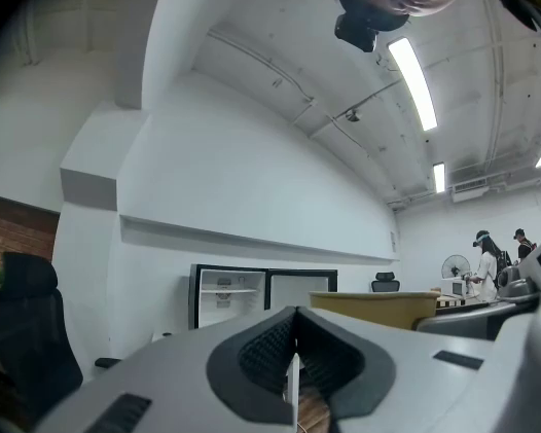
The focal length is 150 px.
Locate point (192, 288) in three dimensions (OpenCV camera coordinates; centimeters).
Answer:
(-43.0, 37.9, 75.5)

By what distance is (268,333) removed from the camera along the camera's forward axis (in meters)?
0.069

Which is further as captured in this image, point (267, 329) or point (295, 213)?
point (295, 213)

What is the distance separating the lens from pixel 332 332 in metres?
0.062

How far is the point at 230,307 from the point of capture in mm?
924

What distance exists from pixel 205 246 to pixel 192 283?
1.507 feet

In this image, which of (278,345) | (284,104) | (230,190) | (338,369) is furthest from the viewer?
(284,104)

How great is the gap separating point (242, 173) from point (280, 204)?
1.531ft

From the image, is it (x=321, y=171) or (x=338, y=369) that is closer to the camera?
(x=338, y=369)

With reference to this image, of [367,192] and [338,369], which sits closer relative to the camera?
[338,369]

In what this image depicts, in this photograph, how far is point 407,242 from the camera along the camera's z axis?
144.27 inches

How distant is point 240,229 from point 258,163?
702mm

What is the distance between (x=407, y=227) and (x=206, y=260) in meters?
5.450

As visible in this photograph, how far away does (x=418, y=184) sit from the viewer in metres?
3.020

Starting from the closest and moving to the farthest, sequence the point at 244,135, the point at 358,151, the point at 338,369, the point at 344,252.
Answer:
the point at 338,369 < the point at 244,135 < the point at 344,252 < the point at 358,151

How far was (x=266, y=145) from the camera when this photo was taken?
1.639 metres

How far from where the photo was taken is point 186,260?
43.07 inches

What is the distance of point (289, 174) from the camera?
1.727 meters

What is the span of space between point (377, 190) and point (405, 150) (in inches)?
50.26

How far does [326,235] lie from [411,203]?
4.224 metres

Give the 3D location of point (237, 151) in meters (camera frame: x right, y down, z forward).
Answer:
(-0.315, -0.601, 1.406)

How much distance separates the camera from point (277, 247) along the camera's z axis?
1592 mm

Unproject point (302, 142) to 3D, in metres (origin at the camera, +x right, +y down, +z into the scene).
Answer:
(0.428, -1.038, 2.042)
